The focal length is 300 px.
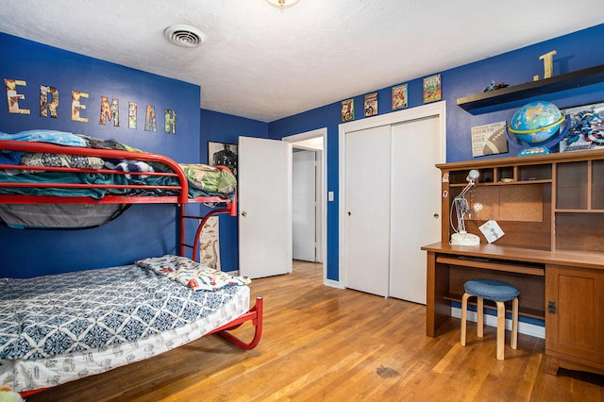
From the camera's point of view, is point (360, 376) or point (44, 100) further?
point (44, 100)

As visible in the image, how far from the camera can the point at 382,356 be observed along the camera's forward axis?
2088 mm

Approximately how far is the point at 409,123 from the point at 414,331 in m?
2.04

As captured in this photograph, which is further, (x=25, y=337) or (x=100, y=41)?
(x=100, y=41)

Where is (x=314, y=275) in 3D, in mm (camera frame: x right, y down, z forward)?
(188, 1091, 4359)

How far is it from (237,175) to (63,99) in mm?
2072

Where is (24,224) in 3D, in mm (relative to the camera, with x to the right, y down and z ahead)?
(-2047, 170, 2180)

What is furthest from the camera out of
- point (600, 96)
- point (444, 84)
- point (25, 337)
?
point (444, 84)

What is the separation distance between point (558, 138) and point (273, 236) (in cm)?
327

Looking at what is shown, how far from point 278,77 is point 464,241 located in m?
2.29

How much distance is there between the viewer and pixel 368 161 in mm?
3473

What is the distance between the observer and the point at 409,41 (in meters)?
2.30

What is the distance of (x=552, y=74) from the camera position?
222cm

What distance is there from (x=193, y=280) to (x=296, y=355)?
2.96 ft

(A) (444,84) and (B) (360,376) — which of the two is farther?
(A) (444,84)

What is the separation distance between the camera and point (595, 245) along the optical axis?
2121 mm

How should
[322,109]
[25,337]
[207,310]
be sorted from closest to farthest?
[25,337]
[207,310]
[322,109]

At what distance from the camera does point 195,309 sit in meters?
1.73

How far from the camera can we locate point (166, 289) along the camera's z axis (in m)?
1.84

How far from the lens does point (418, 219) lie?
309cm

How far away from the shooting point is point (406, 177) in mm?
3172

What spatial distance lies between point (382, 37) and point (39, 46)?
106 inches

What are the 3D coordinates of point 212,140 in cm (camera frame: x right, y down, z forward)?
(-122, -83, 404)
